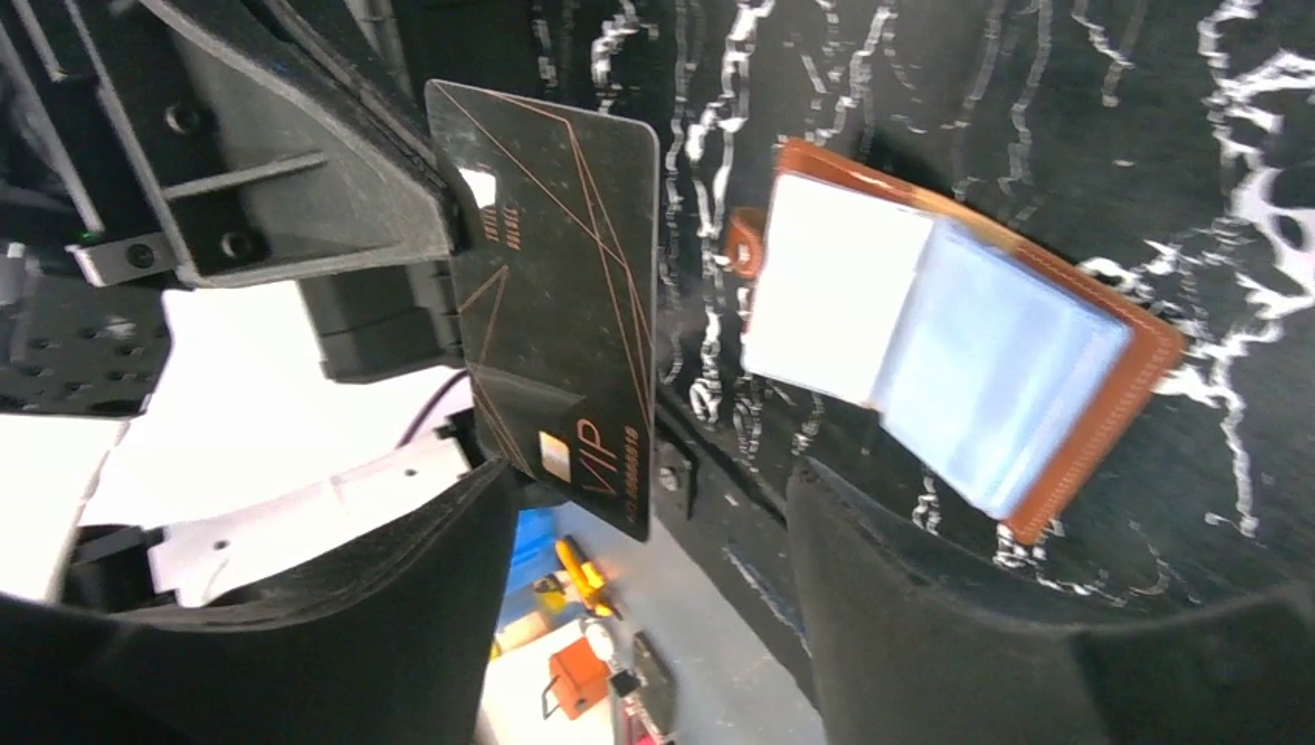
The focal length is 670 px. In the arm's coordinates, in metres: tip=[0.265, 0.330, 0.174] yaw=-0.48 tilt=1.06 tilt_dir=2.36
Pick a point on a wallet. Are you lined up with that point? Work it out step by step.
Wallet: pixel (1007, 360)
Where the gripper would land if it went straight down: (650, 465)
Offset right in the image: about -0.008 m (measured in the arm's xy plane; from this camera angle, the point appears right of the landing spot)
Offset up in the image: about -0.027 m (measured in the arm's xy plane; from this camera angle, the point appears above the landing spot)
Image right, in the arm's axes = (cos(yaw), sin(yaw)) = (cos(-0.48), sin(-0.48)) = (0.887, -0.462)
Image up, in the arm's axes = (-sin(yaw), cos(yaw)) = (0.462, 0.887)
Move = offset right * image right + offset up * image up = -0.008 * (0.887, -0.462) + (-0.027) * (0.462, 0.887) = (-0.020, -0.020) m
Target = tip + move = (0.265, 0.330) + (-0.020, -0.020) = (0.245, 0.310) m
Distance to move = sqrt((-0.020)^2 + (-0.020)^2) = 0.028 m
Lined up (within 0.02 m)? 0.028 >= 0.02, so no
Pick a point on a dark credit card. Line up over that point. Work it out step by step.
Dark credit card: pixel (554, 272)
Where the gripper would land if it went straight down: (650, 465)
Offset right in the image: about -0.010 m
Offset up in the image: about 0.047 m
Image right, in the arm's axes = (cos(yaw), sin(yaw)) = (cos(-0.48), sin(-0.48)) = (0.887, -0.462)
Image up, in the arm's axes = (-sin(yaw), cos(yaw)) = (0.462, 0.887)
Move = offset right * image right + offset up * image up = -0.010 * (0.887, -0.462) + 0.047 * (0.462, 0.887) = (0.013, 0.046) m
Target = tip + move = (0.265, 0.330) + (0.013, 0.046) = (0.278, 0.376) m
Distance to move = sqrt(0.013^2 + 0.046^2) = 0.048 m
Lined up before moving (within 0.02 m)? 0.048 >= 0.02, so no
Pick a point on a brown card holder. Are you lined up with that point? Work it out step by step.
Brown card holder: pixel (1152, 353)
Where the gripper would land if it went straight down: (650, 465)
Offset right in the image: about 0.030 m
Offset up in the image: about -0.004 m
Image right, in the arm's axes = (cos(yaw), sin(yaw)) = (cos(-0.48), sin(-0.48)) = (0.887, -0.462)
Image up, in the arm's axes = (-sin(yaw), cos(yaw)) = (0.462, 0.887)
Move = offset right * image right + offset up * image up = 0.030 * (0.887, -0.462) + (-0.004) * (0.462, 0.887) = (0.025, -0.017) m
Target = tip + move = (0.265, 0.330) + (0.025, -0.017) = (0.290, 0.313) m
Distance to move = sqrt(0.025^2 + (-0.017)^2) = 0.030 m
Lined up (within 0.02 m)? 0.030 >= 0.02, so no
